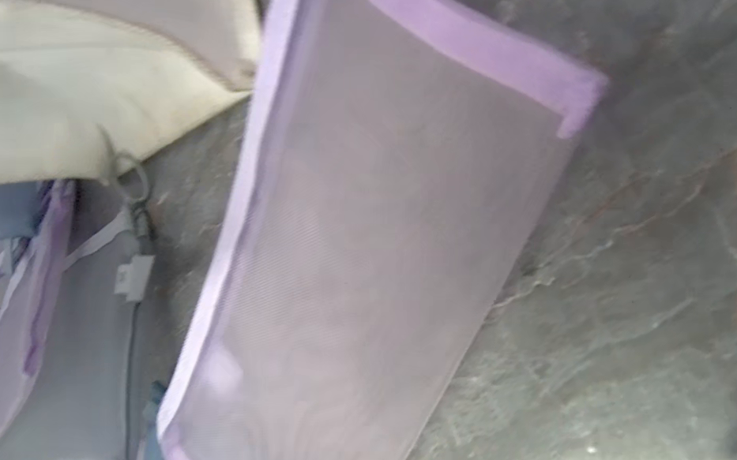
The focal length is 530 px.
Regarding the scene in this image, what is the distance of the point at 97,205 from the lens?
332 millimetres

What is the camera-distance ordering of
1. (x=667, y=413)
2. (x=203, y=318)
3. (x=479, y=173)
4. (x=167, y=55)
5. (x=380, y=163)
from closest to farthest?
(x=667, y=413), (x=479, y=173), (x=380, y=163), (x=167, y=55), (x=203, y=318)

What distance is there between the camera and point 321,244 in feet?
0.615

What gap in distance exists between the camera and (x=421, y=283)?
0.517 ft

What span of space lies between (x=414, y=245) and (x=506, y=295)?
33 millimetres

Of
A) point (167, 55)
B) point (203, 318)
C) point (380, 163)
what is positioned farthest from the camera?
point (203, 318)

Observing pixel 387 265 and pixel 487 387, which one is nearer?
pixel 487 387

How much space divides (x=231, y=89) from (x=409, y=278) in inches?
3.77

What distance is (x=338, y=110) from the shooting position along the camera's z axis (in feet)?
0.576

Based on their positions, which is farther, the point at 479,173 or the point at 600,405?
the point at 479,173

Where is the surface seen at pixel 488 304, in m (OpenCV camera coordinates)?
(0.034, 0.019, 0.143)

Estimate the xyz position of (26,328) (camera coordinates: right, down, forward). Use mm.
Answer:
(-172, 49, 301)

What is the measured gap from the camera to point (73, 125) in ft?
0.905

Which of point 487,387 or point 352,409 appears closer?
point 487,387

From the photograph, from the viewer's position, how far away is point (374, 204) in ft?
0.552

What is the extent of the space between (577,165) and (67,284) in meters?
0.293

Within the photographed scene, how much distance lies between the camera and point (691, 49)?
103 millimetres

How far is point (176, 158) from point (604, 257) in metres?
0.205

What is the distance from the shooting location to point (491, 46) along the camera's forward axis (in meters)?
0.132

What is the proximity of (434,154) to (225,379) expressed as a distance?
14.0cm

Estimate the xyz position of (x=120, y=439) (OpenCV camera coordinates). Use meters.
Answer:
(-0.109, 0.089, 0.252)

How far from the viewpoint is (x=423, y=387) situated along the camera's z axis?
0.528 feet

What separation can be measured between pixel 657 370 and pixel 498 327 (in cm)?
4.3
